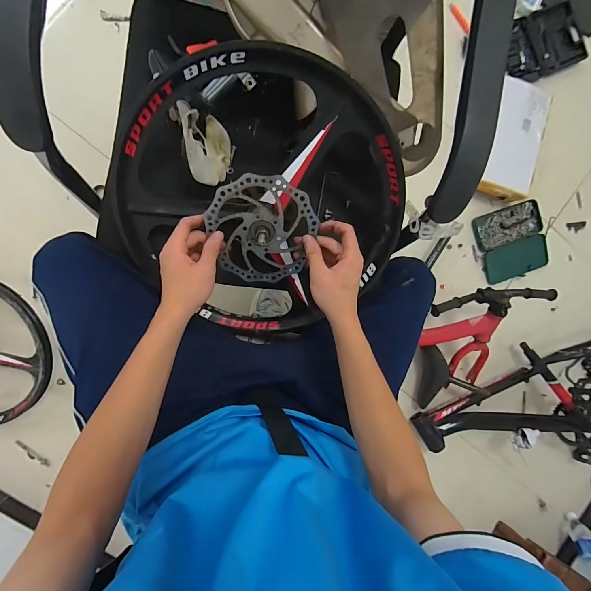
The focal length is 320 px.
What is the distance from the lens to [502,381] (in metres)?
1.097

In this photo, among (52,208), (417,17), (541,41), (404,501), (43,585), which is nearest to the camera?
(43,585)

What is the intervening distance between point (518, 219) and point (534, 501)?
1033 mm

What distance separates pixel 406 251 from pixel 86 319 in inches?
38.42

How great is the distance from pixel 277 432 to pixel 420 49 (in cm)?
52.5

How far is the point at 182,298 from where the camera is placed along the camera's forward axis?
38.9 cm

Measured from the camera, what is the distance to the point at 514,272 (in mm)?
1143

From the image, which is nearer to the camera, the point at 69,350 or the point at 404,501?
the point at 404,501

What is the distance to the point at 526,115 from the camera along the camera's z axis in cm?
103.7

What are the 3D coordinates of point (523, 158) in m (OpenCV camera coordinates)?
(0.741, -0.445, 1.043)

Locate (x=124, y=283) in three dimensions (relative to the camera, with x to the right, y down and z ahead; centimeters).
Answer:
(-27.5, -1.8, 50.0)

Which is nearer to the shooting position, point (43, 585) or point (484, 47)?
point (43, 585)

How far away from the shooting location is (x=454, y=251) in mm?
1096

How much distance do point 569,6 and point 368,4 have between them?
125.8 cm

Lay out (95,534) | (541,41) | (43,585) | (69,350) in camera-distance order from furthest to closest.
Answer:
(541,41) > (69,350) > (95,534) > (43,585)

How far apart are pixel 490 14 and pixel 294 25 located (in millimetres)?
225

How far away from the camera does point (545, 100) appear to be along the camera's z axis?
102.5 cm

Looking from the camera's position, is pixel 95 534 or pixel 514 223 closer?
pixel 95 534

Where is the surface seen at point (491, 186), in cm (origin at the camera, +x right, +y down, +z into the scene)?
(64.3, -35.8, 105.0)

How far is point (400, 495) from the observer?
1.187 feet

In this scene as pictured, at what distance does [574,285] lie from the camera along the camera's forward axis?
1.224 meters

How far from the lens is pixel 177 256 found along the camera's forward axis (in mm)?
391

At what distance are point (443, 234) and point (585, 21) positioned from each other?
137.6cm
